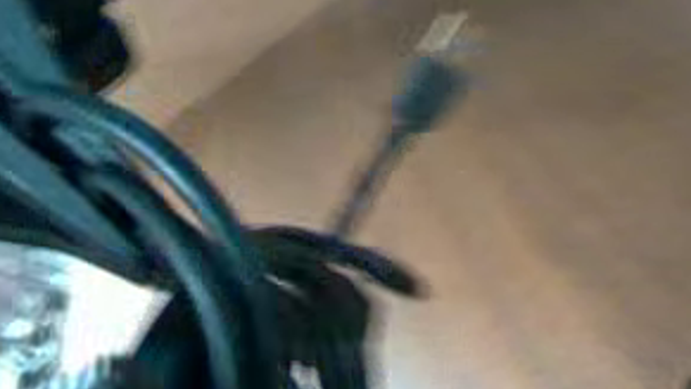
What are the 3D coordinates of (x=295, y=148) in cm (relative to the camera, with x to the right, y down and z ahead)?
(-4.4, -4.4, 71.7)

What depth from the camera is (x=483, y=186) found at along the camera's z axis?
1.714ft

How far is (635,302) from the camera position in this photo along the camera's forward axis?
0.39 metres

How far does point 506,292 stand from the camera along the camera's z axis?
1.471ft

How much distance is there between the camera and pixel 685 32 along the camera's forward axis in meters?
0.50

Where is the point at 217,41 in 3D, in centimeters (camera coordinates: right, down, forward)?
(-14.6, -17.8, 89.8)

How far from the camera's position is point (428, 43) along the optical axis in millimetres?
703

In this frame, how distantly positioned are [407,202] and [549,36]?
0.590 feet

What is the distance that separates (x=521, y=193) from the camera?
0.50m

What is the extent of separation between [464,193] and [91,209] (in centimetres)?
38.9

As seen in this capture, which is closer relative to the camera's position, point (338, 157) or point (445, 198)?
point (445, 198)

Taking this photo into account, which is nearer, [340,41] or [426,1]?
[426,1]

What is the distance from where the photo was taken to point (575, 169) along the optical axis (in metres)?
0.48

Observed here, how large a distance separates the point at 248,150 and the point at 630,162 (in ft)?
1.35

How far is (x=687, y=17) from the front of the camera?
512 millimetres

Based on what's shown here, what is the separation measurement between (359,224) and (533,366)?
208mm

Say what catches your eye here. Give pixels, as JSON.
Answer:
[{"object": "cables", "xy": [264, 342]}]

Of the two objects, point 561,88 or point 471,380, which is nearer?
point 471,380
